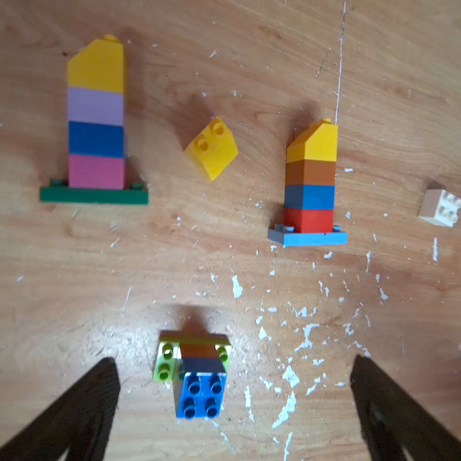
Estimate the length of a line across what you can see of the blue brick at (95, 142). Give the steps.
Actual size ≈ 1.9 cm
Edges: (95, 155), (97, 124)
Apparent size = √((97 − 95)² + (155 − 124)²) = 31 px
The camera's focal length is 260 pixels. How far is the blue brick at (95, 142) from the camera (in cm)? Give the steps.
Depth = focal length × actual size / apparent size = 260 × 1.9 / 31 = 15.9 cm
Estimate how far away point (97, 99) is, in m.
0.163
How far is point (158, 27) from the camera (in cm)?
19.8
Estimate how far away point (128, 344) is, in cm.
21.2
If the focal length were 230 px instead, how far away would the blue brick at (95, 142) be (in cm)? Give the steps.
Depth = focal length × actual size / apparent size = 230 × 1.9 / 31 = 14.1 cm
